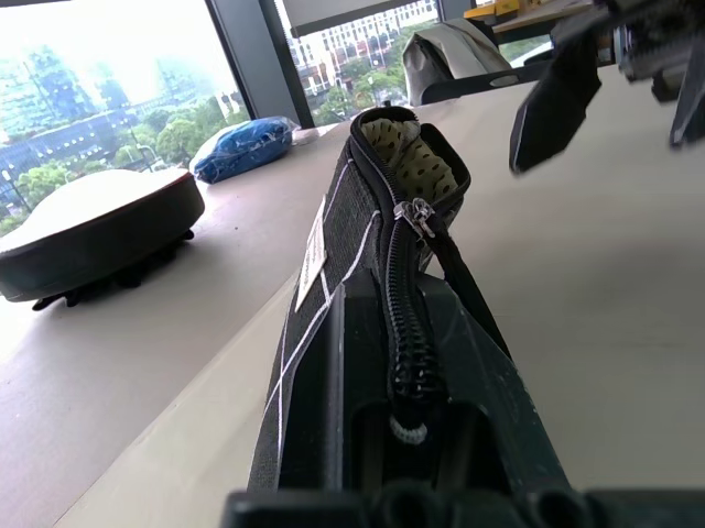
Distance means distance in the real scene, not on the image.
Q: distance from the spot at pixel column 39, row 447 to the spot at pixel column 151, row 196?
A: 210 millimeters
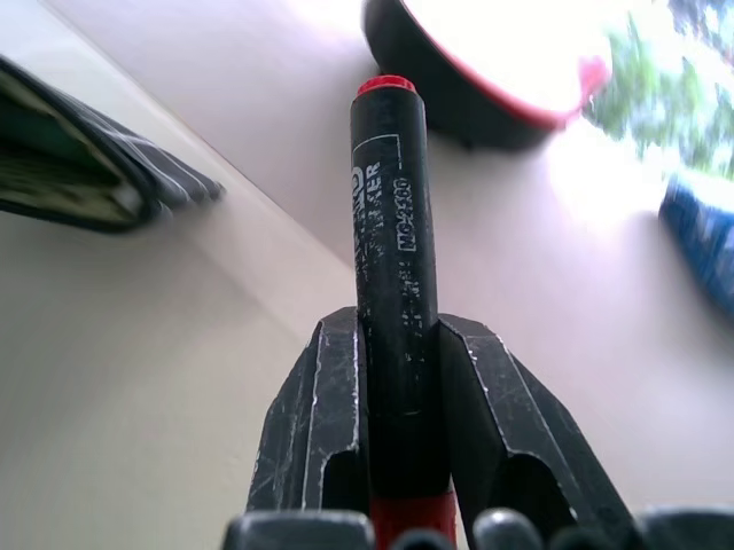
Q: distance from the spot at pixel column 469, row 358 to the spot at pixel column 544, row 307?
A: 212 millimeters
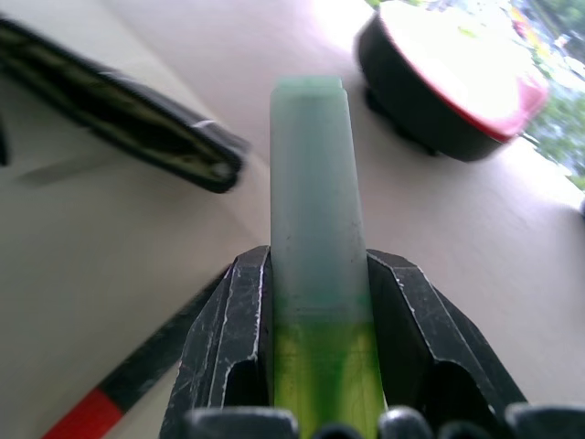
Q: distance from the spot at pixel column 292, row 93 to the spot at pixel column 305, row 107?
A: 6 millimeters
